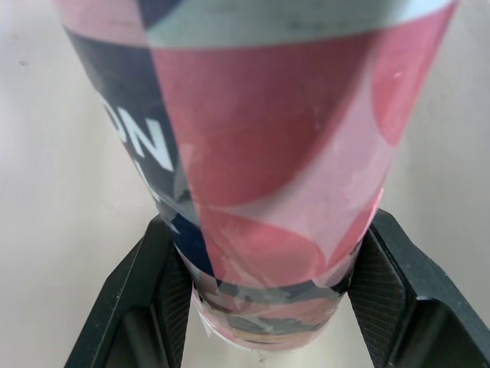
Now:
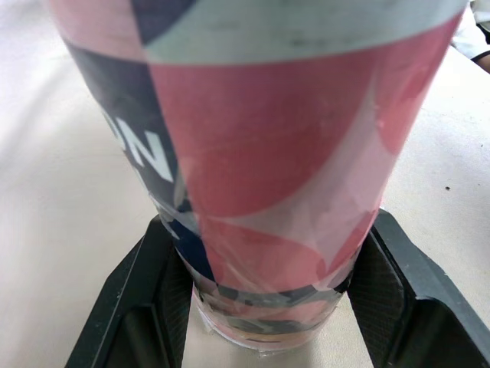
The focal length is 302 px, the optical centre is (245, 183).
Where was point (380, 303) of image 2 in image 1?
on the gripper
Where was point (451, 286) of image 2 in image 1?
on the gripper
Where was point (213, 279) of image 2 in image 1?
on the gripper
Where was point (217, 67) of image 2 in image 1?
moved
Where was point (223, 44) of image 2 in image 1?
moved
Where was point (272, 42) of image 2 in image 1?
moved
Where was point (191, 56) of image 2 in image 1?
moved
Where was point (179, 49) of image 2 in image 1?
moved
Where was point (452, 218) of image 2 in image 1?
out of view
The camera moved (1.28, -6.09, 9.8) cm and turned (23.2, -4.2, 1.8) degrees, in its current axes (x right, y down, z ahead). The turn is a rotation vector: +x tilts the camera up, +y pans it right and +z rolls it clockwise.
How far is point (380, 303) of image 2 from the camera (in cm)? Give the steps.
Match in image 1: it moves with the camera, so can't triangulate
Depth ≈ 6.5 cm
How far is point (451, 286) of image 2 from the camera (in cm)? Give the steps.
Match in image 1: it moves with the camera, so can't triangulate
Depth ≈ 5.8 cm
